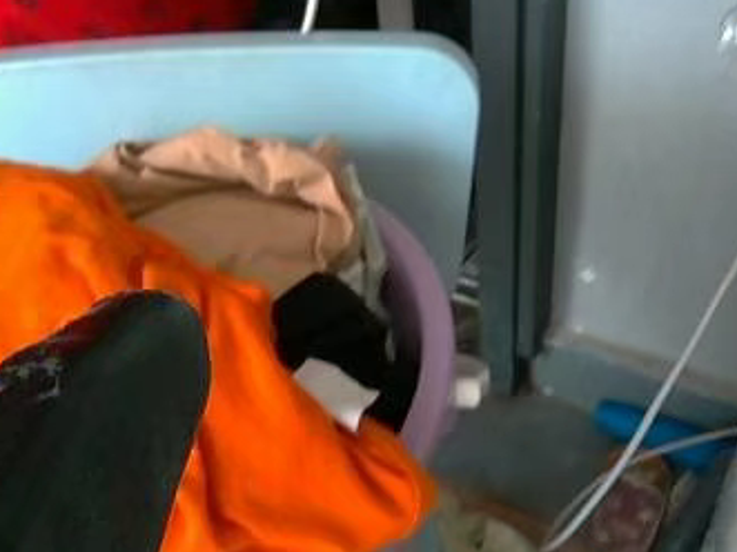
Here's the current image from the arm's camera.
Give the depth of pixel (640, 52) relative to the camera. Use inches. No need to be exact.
33
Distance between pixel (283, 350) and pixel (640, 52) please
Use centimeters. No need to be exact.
61
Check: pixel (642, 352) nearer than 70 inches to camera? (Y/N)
Y
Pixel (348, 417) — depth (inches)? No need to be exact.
13
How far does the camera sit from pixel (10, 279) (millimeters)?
342
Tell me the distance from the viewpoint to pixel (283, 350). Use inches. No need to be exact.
14
